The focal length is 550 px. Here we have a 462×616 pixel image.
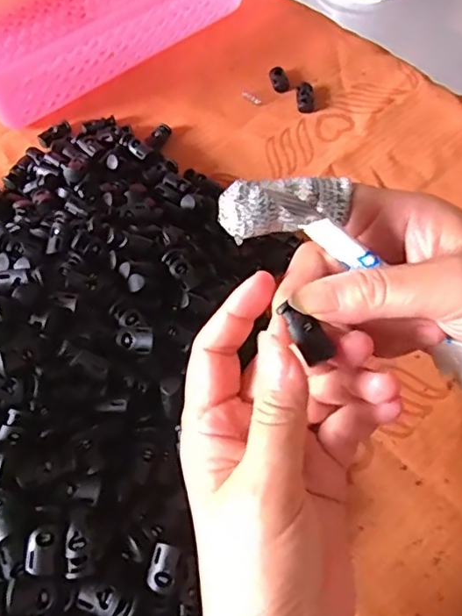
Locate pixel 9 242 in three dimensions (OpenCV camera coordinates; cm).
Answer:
(-13.3, -3.9, 31.5)

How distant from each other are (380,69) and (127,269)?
31.1 cm

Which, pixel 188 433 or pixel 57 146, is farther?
pixel 57 146

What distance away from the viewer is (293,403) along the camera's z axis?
20.5 centimetres

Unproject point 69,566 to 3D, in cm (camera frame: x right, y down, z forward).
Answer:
(-6.9, 10.9, 24.0)

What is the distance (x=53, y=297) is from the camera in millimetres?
285

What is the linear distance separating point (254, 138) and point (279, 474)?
300 mm

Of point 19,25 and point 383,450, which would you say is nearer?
point 383,450

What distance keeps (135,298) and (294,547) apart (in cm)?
15.3

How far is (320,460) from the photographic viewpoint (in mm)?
243

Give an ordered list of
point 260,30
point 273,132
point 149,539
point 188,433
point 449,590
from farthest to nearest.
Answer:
point 260,30
point 273,132
point 449,590
point 149,539
point 188,433

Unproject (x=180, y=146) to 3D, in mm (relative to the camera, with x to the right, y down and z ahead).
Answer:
(-40, -127, 418)

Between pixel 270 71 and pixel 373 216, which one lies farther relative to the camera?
pixel 270 71

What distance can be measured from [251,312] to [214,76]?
301mm

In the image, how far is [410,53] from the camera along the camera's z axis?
147.5 cm

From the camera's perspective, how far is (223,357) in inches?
9.35

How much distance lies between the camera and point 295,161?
0.419 m

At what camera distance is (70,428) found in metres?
0.266

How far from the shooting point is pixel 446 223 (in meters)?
0.219

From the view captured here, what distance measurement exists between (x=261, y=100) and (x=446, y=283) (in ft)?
0.980

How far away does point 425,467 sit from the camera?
0.321 m

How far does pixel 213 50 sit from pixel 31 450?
1.228ft

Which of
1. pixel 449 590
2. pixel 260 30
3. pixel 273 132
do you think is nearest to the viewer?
pixel 449 590
